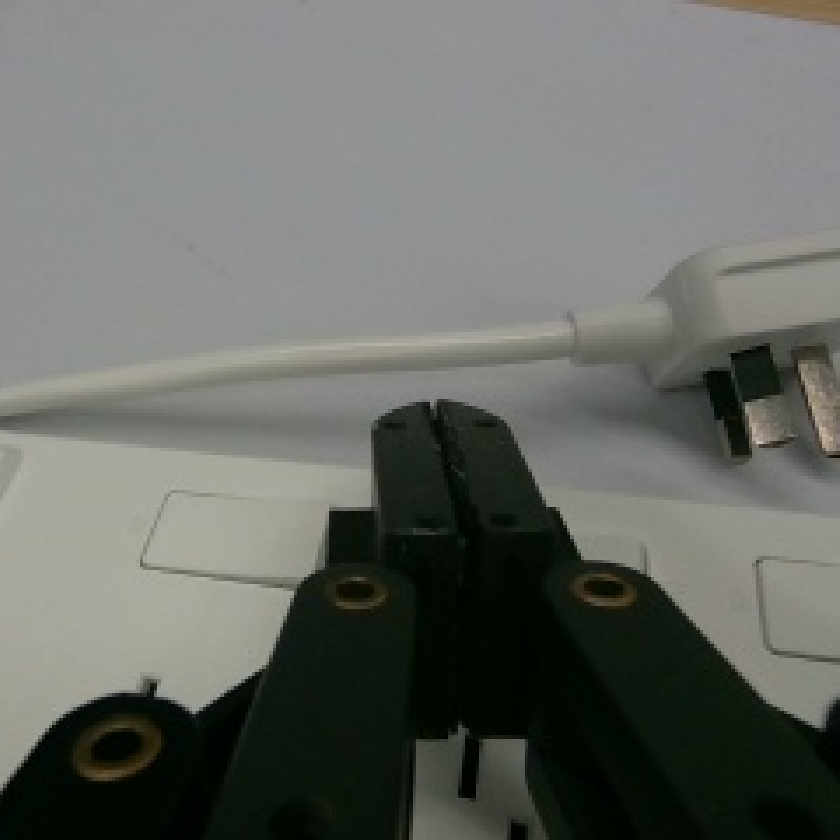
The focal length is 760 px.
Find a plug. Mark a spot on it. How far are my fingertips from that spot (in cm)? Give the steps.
Where the fingertips would meet: at (429, 464), depth ≈ 11.2 cm
Plug: at (775, 302), depth ≈ 12.4 cm
Ahead = object depth - fingertip depth = 12.4 - 11.2 = 1.2 cm
Right of the fingertips ≈ 5.8 cm
Down from the fingertips ≈ -2.6 cm
Distance = √(ahead² + right² + down²) = √(1.2² + 5.8² + (-2.6)²) = 6.5 cm
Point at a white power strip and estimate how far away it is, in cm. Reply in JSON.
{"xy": [22, 572], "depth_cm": 11.5}
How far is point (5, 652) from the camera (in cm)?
10.8
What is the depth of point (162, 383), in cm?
15.3
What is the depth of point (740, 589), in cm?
10.2
